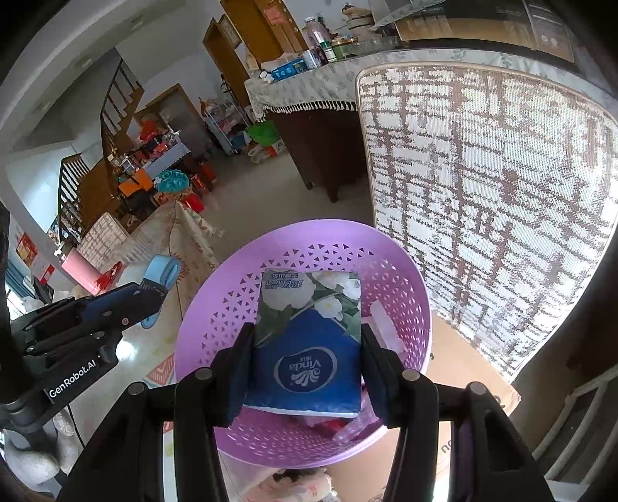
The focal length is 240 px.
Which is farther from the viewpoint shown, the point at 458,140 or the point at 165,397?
the point at 458,140

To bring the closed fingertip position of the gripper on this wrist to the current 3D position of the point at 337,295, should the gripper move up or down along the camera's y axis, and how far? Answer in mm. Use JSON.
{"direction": "up", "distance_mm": 23}

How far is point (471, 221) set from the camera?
0.866ft

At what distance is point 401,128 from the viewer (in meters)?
0.28

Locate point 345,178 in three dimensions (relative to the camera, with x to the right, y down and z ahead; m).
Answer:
(0.278, -0.609, 1.550)

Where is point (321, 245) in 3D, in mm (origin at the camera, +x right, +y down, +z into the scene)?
(17, -22, 247)

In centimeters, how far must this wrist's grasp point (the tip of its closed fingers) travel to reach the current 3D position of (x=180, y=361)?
12.6

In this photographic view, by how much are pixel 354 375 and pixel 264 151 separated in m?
3.08

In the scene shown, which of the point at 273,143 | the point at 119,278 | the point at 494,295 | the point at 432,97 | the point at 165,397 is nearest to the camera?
the point at 165,397

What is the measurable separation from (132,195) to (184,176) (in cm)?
70.0

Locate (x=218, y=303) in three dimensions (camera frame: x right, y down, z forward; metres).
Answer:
(-0.092, 0.038, 0.238)

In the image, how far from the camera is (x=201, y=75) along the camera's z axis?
123.67 inches

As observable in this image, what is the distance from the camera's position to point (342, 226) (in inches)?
8.46

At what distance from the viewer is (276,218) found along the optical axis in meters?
1.73

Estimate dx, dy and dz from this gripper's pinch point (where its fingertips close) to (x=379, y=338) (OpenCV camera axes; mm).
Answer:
(76, 37, 101)

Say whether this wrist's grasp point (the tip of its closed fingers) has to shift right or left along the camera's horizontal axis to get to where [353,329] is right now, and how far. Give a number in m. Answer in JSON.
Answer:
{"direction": "right", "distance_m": 0.021}

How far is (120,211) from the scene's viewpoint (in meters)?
2.20

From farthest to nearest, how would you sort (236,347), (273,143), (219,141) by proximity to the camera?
(219,141) → (273,143) → (236,347)

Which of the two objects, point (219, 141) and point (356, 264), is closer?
point (356, 264)

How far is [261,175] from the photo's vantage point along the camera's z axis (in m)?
2.44

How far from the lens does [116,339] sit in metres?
0.10

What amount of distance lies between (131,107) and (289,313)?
5.37 metres

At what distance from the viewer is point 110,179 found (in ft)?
6.77

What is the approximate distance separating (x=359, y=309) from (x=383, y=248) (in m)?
0.10

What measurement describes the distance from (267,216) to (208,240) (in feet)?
3.95

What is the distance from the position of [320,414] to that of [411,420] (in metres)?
0.04

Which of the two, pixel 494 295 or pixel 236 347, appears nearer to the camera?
pixel 236 347
